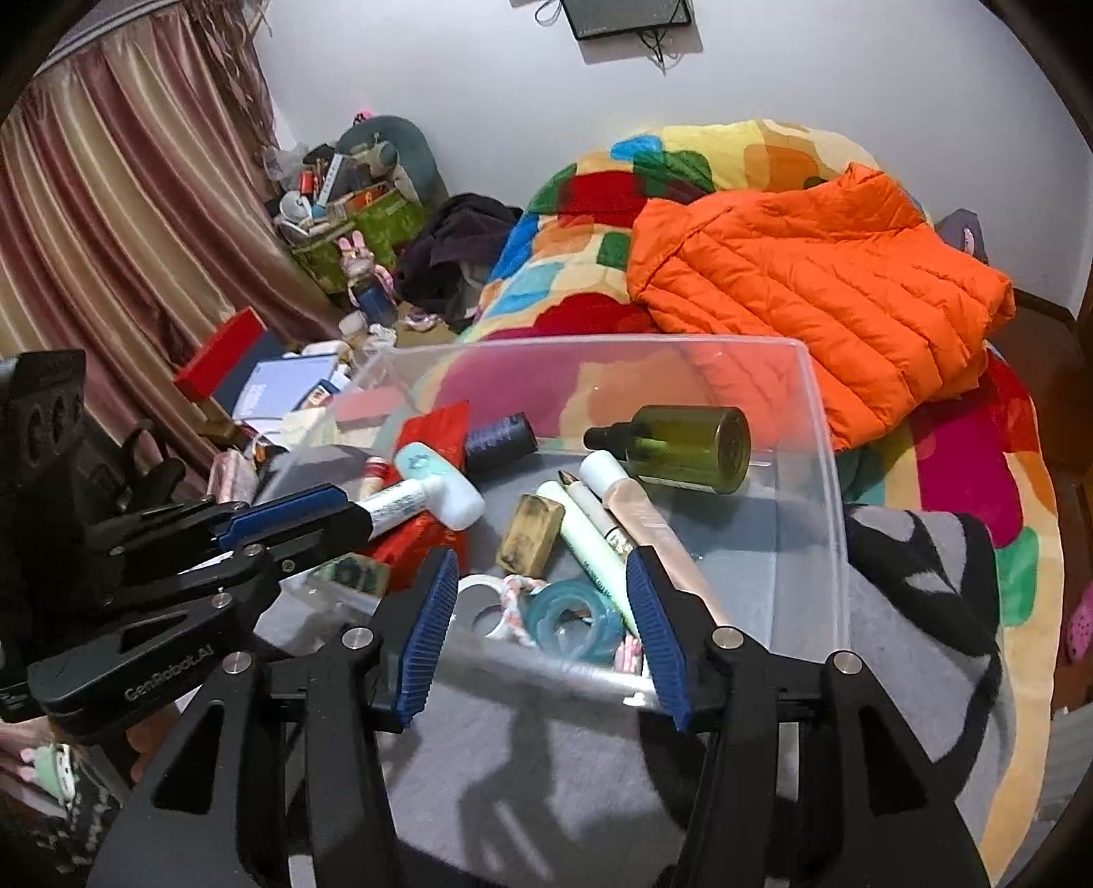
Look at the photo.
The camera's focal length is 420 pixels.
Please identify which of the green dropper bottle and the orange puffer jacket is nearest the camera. the green dropper bottle
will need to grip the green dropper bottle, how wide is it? 0.037 m
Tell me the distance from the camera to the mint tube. 0.203 m
